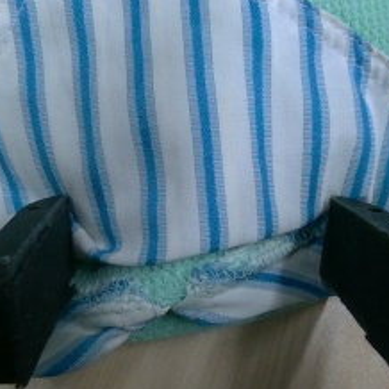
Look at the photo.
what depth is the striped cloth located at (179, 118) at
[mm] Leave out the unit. 83
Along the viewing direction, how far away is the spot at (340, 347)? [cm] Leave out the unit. 10.7
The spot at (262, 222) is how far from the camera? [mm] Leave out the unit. 89
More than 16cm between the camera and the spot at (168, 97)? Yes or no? No
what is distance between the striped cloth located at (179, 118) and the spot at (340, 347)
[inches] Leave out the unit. 3.0
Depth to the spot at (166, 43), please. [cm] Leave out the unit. 8.0
